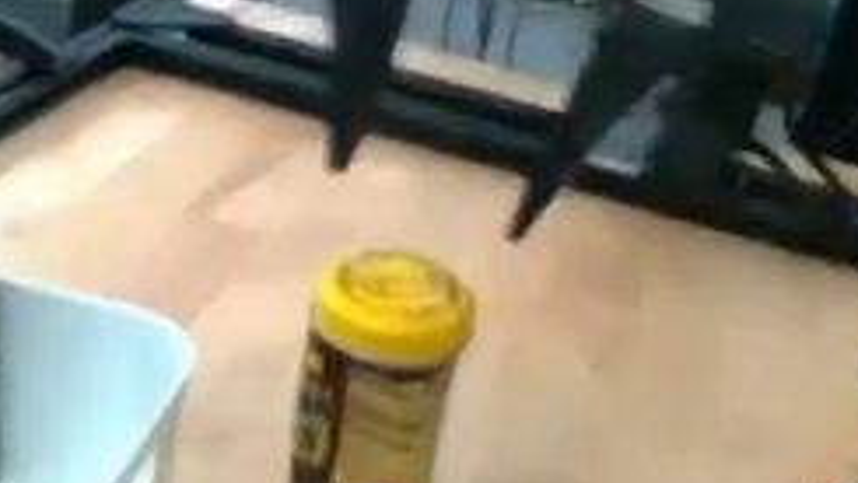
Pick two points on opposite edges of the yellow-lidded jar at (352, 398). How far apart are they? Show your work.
True size ≈ 4.2 cm
Edge pixels: (302, 386), (438, 420)
Size in pixels = √((438 − 302)² + (420 − 386)²) = 140 px
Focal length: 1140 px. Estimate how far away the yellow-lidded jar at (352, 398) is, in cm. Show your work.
Depth = focal length × true size / size in pixels = 1140 × 4.2 / 140 = 34.2 cm
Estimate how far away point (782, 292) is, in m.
0.639
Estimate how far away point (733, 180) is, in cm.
69.6
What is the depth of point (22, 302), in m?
0.352
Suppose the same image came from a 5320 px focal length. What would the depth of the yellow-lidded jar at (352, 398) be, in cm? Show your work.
Depth = focal length × true size / size in pixels = 5320 × 4.2 / 140 = 159.6 cm
